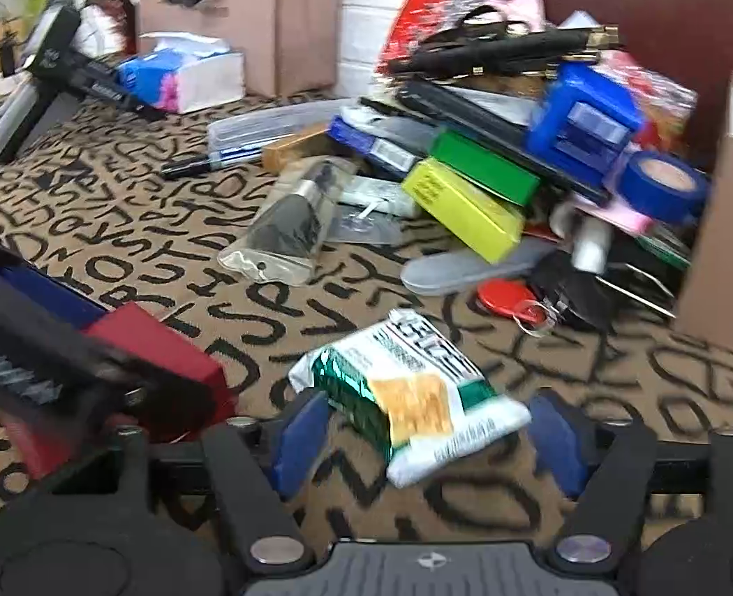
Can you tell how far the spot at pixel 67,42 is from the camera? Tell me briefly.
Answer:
438 mm or so.
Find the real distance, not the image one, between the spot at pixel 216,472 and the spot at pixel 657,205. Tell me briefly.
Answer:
Roughly 269 mm in a straight line.
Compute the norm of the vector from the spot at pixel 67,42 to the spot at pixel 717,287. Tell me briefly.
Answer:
Somewhere around 607 mm.
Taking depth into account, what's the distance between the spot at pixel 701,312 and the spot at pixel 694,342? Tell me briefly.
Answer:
Roughly 18 mm in a straight line.
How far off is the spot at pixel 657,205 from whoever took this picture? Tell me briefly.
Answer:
256 mm.
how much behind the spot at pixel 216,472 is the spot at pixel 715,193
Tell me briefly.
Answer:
129 mm, approximately.
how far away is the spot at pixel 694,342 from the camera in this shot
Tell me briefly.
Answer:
The spot at pixel 694,342 sits about 247 mm away.
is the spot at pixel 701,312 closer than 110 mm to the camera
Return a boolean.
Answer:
false
